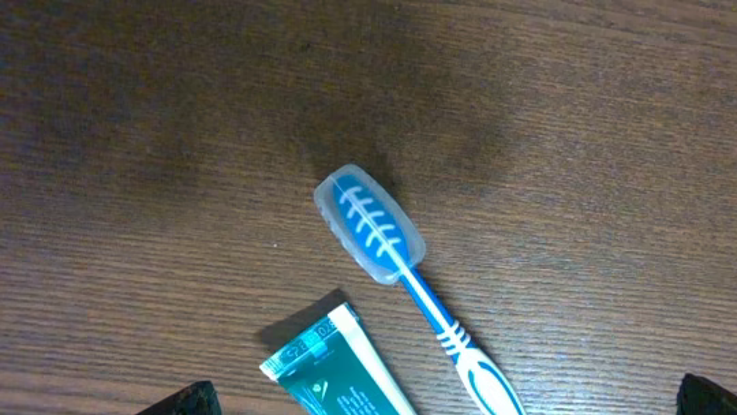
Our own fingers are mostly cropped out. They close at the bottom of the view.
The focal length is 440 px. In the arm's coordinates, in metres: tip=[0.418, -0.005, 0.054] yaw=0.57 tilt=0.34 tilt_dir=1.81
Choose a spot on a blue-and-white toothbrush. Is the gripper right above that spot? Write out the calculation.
Blue-and-white toothbrush: pixel (371, 225)
Spot straight below the gripper: (413, 325)
Gap right in the picture ≈ -0.014 m
Gap up in the picture ≈ 0.036 m
Picture right, in the arm's axes = (cos(yaw), sin(yaw)) = (cos(0.57), sin(0.57)) = (0.842, 0.540)
Picture up, in the arm's axes = (-sin(yaw), cos(yaw)) = (-0.540, 0.842)
Move = gap right × picture right + gap up × picture up = -0.014 × (0.842, 0.540) + 0.036 × (-0.540, 0.842) = (-0.031, 0.023) m
Target = tip + move = (0.418, -0.005) + (-0.031, 0.023) = (0.387, 0.018) m
Distance to move = √((-0.031)² + 0.023²) = 0.039 m
Lined up (within 0.02 m)? 0.039 ≥ 0.02, so no
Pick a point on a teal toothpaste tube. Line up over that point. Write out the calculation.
Teal toothpaste tube: pixel (329, 369)
Spot straight below the gripper: (413, 325)
Gap right in the picture ≈ -0.028 m
Gap up in the picture ≈ -0.012 m
Picture right, in the arm's axes = (cos(yaw), sin(yaw)) = (cos(0.57), sin(0.57)) = (0.842, 0.540)
Picture up, in the arm's axes = (-sin(yaw), cos(yaw)) = (-0.540, 0.842)
Move = gap right × picture right + gap up × picture up = -0.028 × (0.842, 0.540) + (-0.012) × (-0.540, 0.842) = (-0.017, -0.025) m
Target = tip + move = (0.418, -0.005) + (-0.017, -0.025) = (0.401, -0.030) m
Distance to move = √((-0.017)² + (-0.025)²) = 0.030 m
Lined up before moving (within 0.02 m)? 0.030 ≥ 0.02, so no
